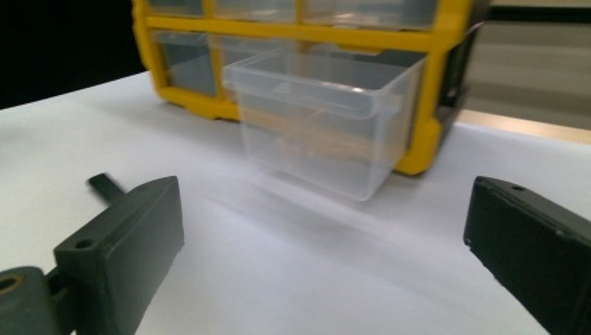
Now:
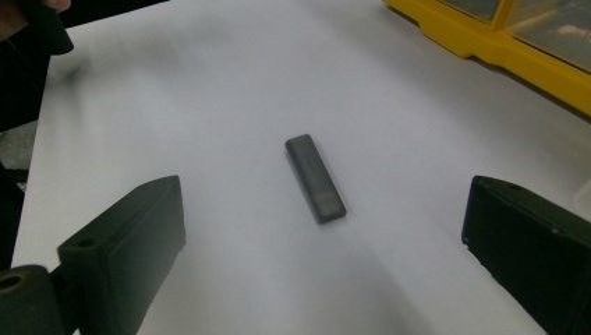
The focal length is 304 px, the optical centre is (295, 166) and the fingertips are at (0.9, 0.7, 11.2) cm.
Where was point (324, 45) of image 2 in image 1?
[119, 128]
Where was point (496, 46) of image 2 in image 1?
[224, 108]
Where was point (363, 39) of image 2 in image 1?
[149, 121]
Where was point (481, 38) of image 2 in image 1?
[215, 106]
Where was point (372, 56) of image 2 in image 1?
[156, 129]
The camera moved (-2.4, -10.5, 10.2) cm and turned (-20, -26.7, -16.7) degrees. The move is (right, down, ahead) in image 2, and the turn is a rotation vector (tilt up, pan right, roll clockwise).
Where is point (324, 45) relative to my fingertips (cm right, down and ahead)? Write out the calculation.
Match in image 1: (119, 128)
Lens distortion: small
Without the rotation = (119, 128) rotated by (20, 26.7, 16.7) degrees = (299, -7)
Parallax in y = -7 - 45 = -52 px
Pixels from centre = -7 - 166 = -173 px
Depth = (focal length * move down - pixels from centre * move ahead) / parallax = (304 * (-10.5) - (-173) * 10.2) / (-52) = (-3192 - (-1764.6)) / (-52) = -1427.4 / (-52) = 27.5 cm
Right of the camera: about 2.6 cm
Down from the camera: about -11.1 cm
From the fingertips = (right, down, depth) - fingertips = (2.6, -11.1, 27.5) - (0.9, 0.7, 11.2) = (1.7, -11.8, 16.3) cm
Between the fingers? no
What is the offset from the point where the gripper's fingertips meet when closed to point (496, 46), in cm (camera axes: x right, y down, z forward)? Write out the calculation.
Match in image 1: (224, 108)
Lens distortion: small
Without the rotation = (224, 108) rotated by (20, 26.7, 16.7) degrees = (409, -17)
Parallax in x = 409 - 496 = -87 px
Pixels from centre = 409 - 295 = 114 px
Depth = (focal length * move right - pixels from centre * move ahead) / parallax = (304 * (-2.4) - 114 * 10.2) / (-87) = (-729.6 - 1162.8) / (-87) = -1892.4 / (-87) = 21.8 cm
Right of the camera: about 14.7 cm
Down from the camera: about -8.7 cm
From the fingertips = (right, down, depth) - fingertips = (14.7, -8.7, 21.8) - (0.9, 0.7, 11.2) = (13.8, -9.4, 10.6) cm
Between the fingers? no
